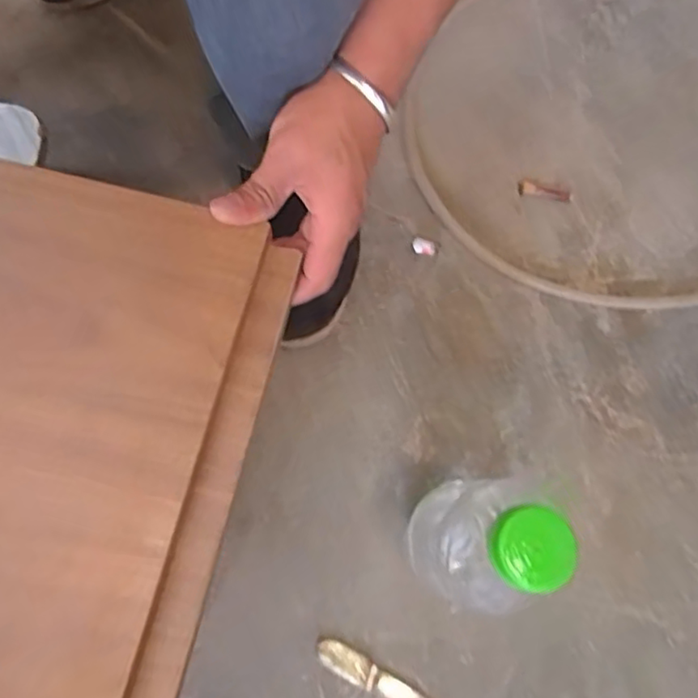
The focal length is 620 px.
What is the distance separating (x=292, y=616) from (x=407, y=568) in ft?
0.317

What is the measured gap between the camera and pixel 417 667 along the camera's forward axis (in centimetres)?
49.3

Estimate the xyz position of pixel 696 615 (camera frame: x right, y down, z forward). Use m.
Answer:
(0.272, 0.206, 0.508)

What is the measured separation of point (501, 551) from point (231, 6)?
1.009 ft

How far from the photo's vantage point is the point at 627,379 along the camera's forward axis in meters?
0.550

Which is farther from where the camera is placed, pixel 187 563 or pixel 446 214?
pixel 446 214

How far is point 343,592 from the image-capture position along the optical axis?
0.501 m

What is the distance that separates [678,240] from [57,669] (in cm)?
58.7

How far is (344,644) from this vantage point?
1.610 feet

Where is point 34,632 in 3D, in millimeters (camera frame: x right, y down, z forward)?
(-151, 134, 306)

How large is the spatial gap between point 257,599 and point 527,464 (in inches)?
9.56

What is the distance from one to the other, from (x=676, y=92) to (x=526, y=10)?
0.176 meters

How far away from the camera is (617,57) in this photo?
61.7 cm

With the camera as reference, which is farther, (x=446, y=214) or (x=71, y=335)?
(x=446, y=214)

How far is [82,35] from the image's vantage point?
622 mm

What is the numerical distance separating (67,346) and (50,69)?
0.413 meters

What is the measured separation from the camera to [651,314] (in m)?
0.563

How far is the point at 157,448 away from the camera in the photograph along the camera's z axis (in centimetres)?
33.0

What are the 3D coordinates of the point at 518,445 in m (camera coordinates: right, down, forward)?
(0.143, 0.079, 0.534)

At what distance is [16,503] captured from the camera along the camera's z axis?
0.321 m
